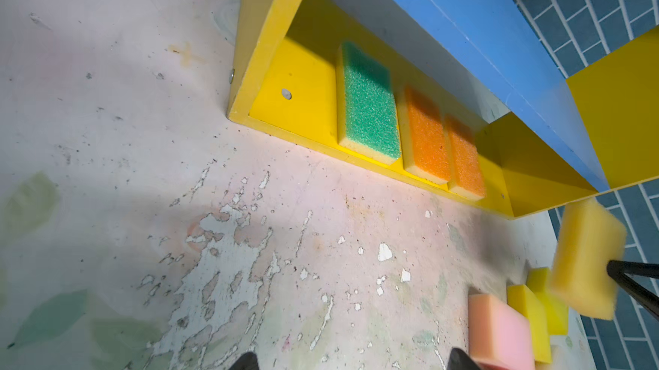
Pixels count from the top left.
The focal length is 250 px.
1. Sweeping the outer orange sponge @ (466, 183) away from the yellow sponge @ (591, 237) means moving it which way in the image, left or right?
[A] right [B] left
[B]
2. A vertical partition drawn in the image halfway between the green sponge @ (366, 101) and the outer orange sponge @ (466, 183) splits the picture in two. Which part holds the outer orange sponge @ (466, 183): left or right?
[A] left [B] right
[B]
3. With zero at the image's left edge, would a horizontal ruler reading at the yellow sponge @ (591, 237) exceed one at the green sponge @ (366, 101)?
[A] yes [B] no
[A]
